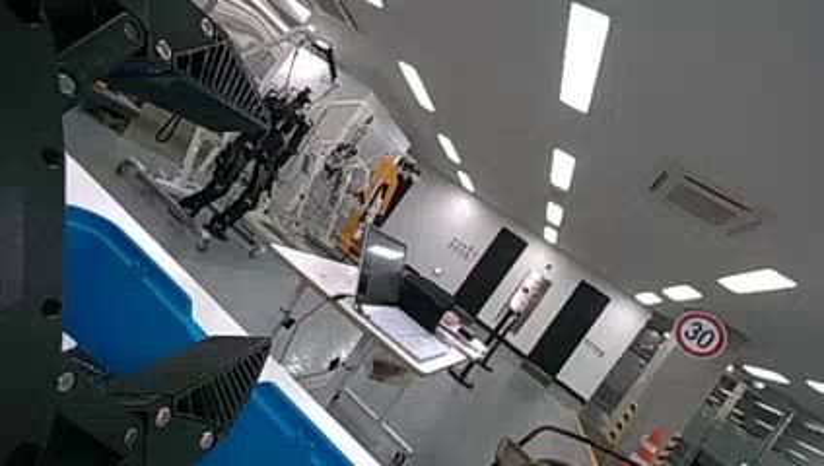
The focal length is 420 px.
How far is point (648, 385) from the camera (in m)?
6.81
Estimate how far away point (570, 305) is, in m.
8.22
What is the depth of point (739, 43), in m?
2.22
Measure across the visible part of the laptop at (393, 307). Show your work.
Physical size ≈ 36.1 cm
Edges: (365, 238), (415, 358)
Size in the image = √((415 − 365)² + (358 − 238)²) = 130 px
